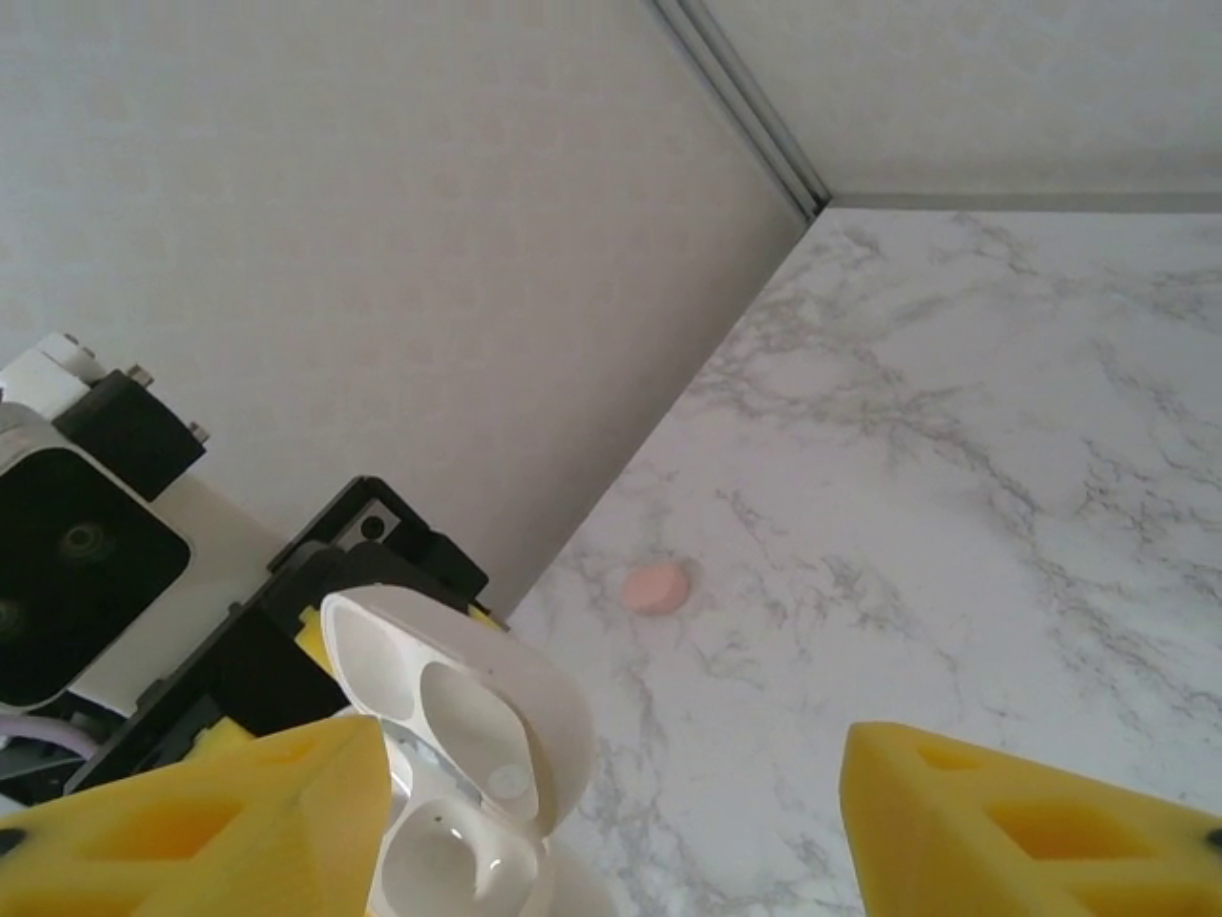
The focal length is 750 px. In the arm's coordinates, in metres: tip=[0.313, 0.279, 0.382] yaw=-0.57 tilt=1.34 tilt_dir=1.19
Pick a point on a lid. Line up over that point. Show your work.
Lid: at (461, 698)
Going straight down, the gripper lands: below the image
Offset right in the image ≈ -0.028 m
Offset up in the image ≈ 0.014 m
Image right, in the arm's axes = (cos(yaw), sin(yaw)) = (cos(-0.57), sin(-0.57)) = (0.842, -0.540)
Image up, in the arm's axes = (-sin(yaw), cos(yaw)) = (0.540, 0.842)
Move = offset right × image right + offset up × image up = -0.028 × (0.842, -0.540) + 0.014 × (0.540, 0.842) = (-0.016, 0.027) m
Goal = tip + move = (0.313, 0.279) + (-0.016, 0.027) = (0.297, 0.306) m
Length of the move = √((-0.016)² + 0.027²) = 0.031 m
Lined up to begin with (within 0.02 m)? 0.031 ≥ 0.02, so no
